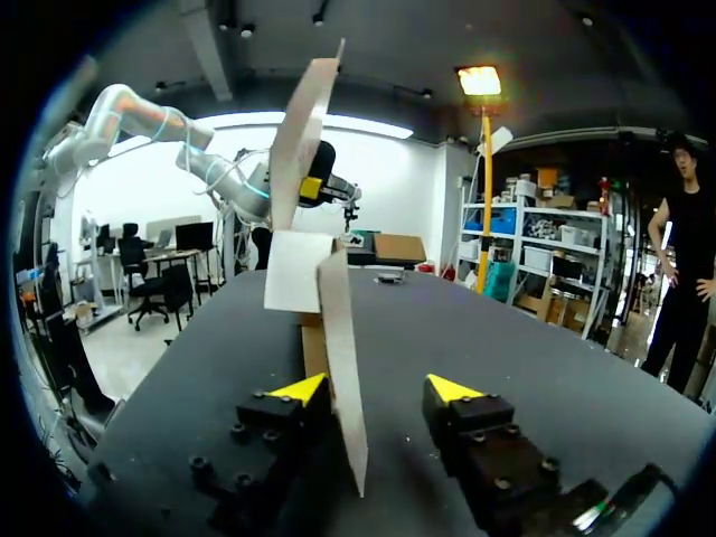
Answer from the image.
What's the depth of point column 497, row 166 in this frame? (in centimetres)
317 cm
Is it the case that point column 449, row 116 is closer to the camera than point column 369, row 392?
no
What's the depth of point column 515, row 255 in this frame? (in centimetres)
254 cm
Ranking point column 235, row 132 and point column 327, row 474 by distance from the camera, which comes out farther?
point column 235, row 132
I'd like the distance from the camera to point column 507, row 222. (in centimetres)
263 cm
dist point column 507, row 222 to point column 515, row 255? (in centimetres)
47 cm
